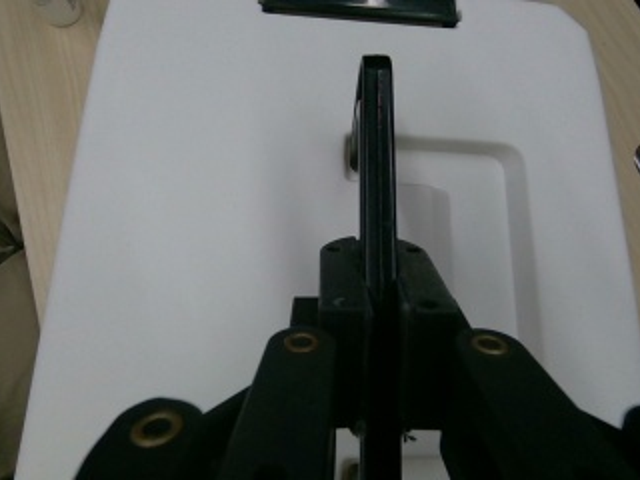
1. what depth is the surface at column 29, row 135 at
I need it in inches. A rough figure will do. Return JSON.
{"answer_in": 13}
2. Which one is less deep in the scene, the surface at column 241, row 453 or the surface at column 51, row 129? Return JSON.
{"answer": "surface at column 241, row 453"}
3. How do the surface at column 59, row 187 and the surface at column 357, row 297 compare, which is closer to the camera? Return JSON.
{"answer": "surface at column 357, row 297"}
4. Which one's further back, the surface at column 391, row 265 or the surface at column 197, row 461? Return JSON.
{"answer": "surface at column 391, row 265"}
